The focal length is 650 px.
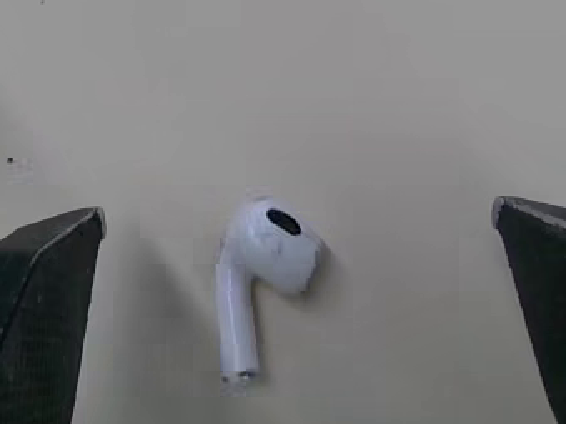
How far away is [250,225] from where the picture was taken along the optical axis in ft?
0.368

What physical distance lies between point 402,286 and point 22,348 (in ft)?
0.223

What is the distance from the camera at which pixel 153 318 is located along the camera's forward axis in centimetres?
11.1

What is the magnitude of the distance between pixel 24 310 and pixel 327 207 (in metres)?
0.063

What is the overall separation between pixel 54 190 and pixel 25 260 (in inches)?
1.93

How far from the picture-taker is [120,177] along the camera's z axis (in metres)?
0.120

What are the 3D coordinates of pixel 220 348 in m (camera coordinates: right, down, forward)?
(-0.010, 0.023, 0.109)

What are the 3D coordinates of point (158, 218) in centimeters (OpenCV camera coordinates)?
(-2.2, 0.1, 11.7)

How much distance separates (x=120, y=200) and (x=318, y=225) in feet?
0.120

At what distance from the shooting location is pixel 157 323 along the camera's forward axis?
111 millimetres

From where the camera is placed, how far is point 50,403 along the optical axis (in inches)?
2.98

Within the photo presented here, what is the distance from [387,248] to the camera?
11.7cm

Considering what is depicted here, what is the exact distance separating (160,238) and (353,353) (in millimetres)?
39

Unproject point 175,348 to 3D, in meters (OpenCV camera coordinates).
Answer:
(-0.018, 0.023, 0.110)

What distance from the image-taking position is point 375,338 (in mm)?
112

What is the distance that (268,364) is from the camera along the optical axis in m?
0.110

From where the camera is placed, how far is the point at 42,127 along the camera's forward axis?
12.4cm
